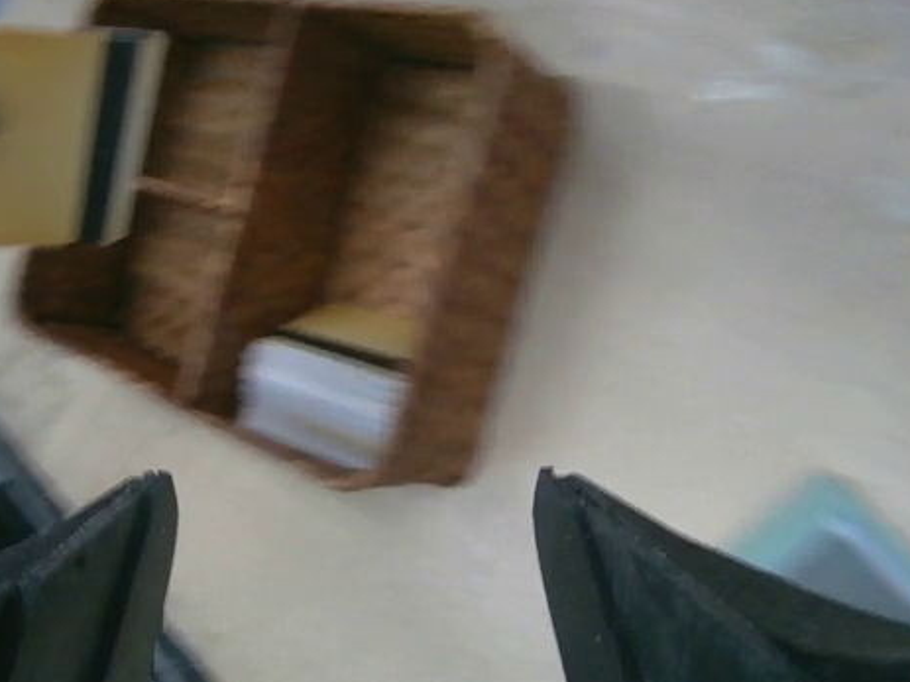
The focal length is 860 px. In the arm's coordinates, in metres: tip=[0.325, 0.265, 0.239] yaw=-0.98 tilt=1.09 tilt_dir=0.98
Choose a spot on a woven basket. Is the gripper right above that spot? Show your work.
Woven basket: pixel (360, 134)
Spot straight below the gripper: (697, 497)
Gap right in the image: about -0.141 m
Gap up in the image: about 0.179 m
Image right, in the arm's axes = (cos(yaw), sin(yaw)) = (cos(-0.98), sin(-0.98)) = (0.557, -0.830)
Image up, in the arm's axes = (-sin(yaw), cos(yaw)) = (0.830, 0.557)
Move = gap right * image right + gap up * image up = -0.141 * (0.557, -0.830) + 0.179 * (0.830, 0.557) = (0.070, 0.217) m
Target = tip + move = (0.325, 0.265) + (0.070, 0.217) = (0.395, 0.482) m
Distance to move = sqrt(0.070^2 + 0.217^2) = 0.228 m
Lined up (within 0.02 m)? 0.228 >= 0.02, so no
